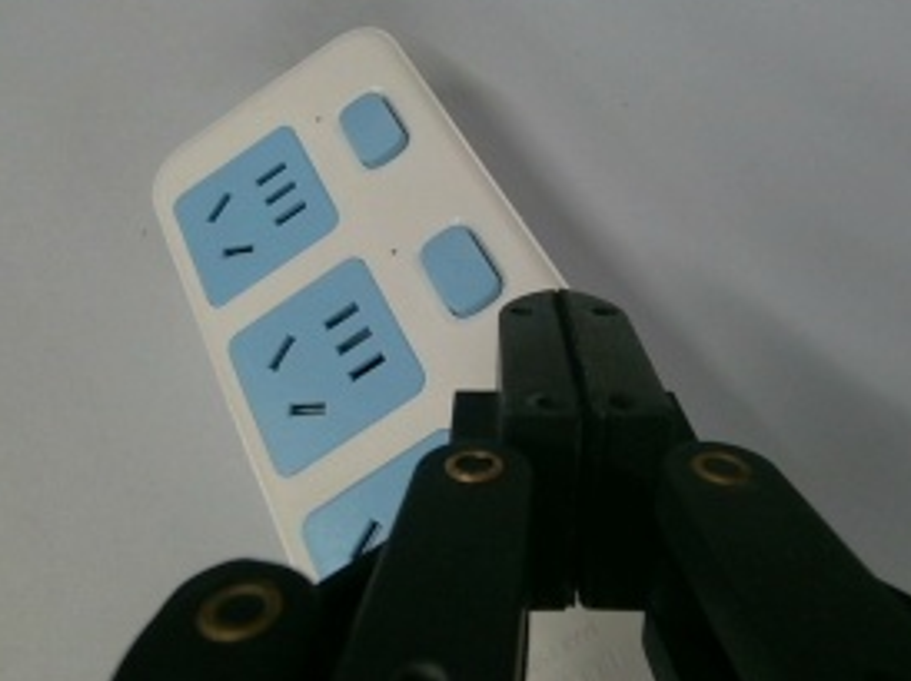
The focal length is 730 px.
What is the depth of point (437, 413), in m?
0.13
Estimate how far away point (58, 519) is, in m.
0.18
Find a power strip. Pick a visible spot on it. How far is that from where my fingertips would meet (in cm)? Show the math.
Where the fingertips would meet: pixel (538, 337), depth ≈ 11.2 cm
Power strip: pixel (310, 280), depth ≈ 14.9 cm
Forward = object depth − fingertip depth = 14.9 − 11.2 = 3.7 cm
Right of the fingertips ≈ -4.4 cm
Down from the fingertips ≈ -1.0 cm
Total distance = √(forward² + right² + down²) = √(3.7² + (-4.4)² + (-1.0)²) = 5.8 cm
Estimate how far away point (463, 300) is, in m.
0.14
